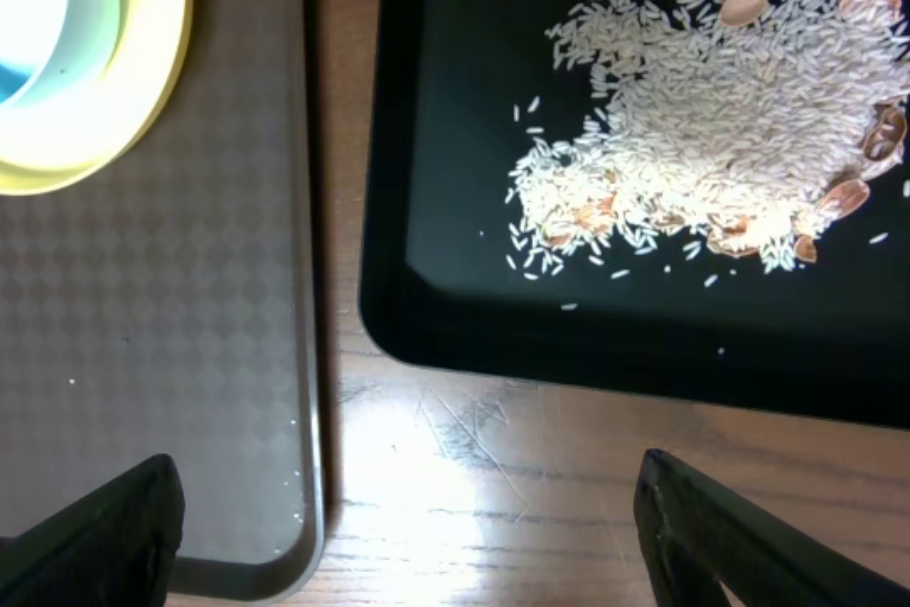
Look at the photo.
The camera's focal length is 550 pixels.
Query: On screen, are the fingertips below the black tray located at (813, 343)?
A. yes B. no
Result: A
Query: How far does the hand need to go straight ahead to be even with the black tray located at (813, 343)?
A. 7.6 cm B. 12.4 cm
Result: B
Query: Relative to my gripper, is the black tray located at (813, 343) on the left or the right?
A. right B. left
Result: A
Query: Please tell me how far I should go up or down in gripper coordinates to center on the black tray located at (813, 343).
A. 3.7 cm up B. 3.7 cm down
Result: B
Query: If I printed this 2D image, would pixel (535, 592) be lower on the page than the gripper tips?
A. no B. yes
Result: B
